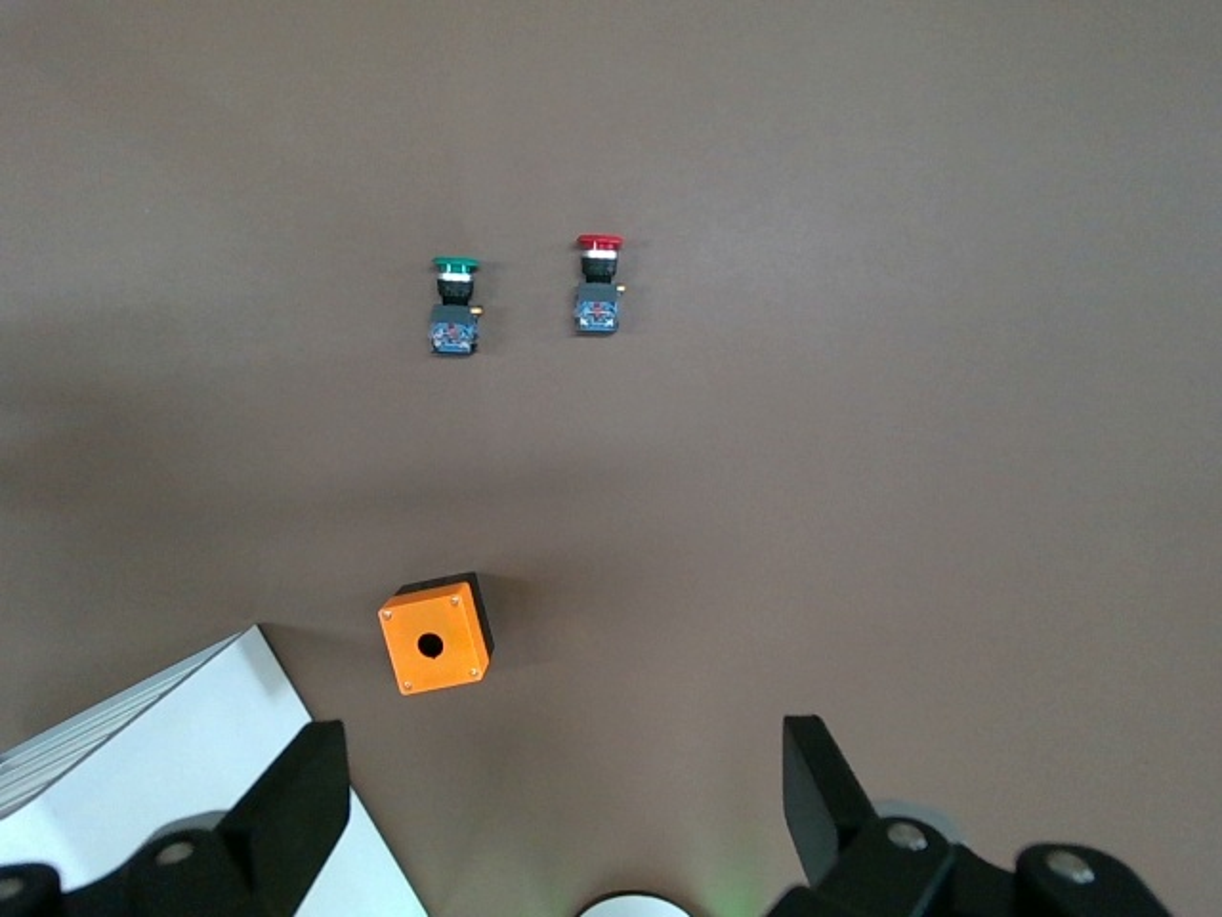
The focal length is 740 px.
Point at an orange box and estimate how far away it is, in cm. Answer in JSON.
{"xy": [434, 621], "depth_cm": 61.7}
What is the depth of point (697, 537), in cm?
66.2
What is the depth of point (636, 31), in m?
0.593
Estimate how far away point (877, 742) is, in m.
0.691
